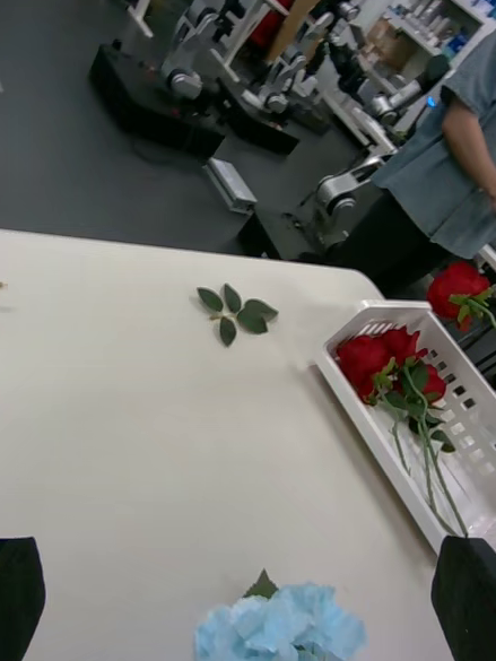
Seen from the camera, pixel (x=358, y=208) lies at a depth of 213 centimetres.
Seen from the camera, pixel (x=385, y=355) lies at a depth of 65 centimetres.
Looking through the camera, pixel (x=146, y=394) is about 45 centimetres away.
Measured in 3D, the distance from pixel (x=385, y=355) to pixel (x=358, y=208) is 163 centimetres.
